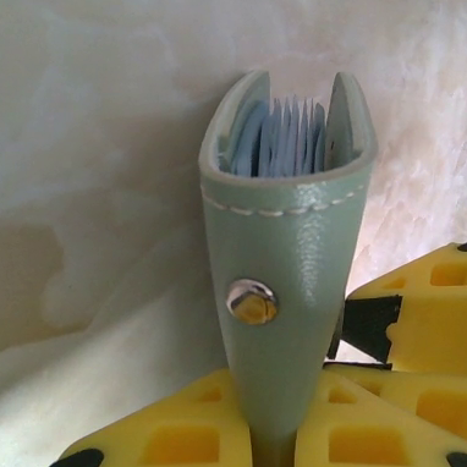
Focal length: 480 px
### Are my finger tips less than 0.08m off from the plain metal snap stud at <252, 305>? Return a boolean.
True

